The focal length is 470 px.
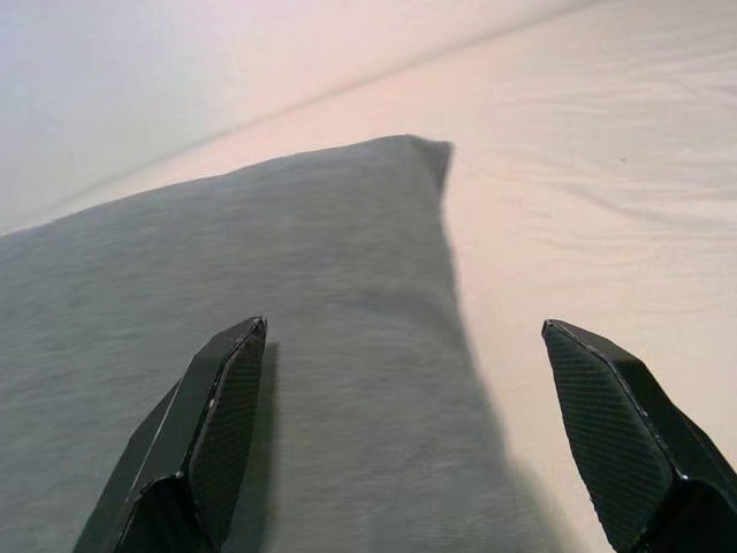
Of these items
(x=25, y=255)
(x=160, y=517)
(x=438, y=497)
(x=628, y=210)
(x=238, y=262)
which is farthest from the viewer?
(x=628, y=210)

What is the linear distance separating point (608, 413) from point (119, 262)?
6.06 inches

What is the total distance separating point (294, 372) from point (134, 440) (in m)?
0.051

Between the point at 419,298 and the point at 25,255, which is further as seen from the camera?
the point at 25,255

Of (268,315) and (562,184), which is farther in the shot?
(562,184)

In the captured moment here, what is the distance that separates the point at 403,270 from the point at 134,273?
89 mm

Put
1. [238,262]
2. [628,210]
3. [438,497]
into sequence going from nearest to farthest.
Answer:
[438,497] → [238,262] → [628,210]

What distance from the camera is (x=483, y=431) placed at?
11.2cm

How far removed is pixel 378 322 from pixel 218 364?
57mm

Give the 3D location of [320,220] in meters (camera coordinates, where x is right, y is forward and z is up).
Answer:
(-0.017, 0.167, 0.018)

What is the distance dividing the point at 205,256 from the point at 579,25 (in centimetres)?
81.8

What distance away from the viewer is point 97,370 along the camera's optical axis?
121mm

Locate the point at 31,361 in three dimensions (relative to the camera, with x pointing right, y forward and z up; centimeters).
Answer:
(-9.3, 12.9, -2.5)

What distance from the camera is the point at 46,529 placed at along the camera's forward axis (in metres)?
0.095

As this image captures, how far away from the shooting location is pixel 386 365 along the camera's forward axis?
122mm

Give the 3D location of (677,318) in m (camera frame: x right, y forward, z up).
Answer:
(0.166, 0.250, -0.026)

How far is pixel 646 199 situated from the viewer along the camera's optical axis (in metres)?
0.347

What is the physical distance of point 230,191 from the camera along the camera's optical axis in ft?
0.612

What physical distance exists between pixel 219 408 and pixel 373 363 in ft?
0.164

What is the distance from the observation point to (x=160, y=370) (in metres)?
0.121

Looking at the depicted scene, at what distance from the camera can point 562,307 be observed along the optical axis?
0.908ft

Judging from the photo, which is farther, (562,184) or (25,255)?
(562,184)

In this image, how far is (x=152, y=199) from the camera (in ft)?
0.642
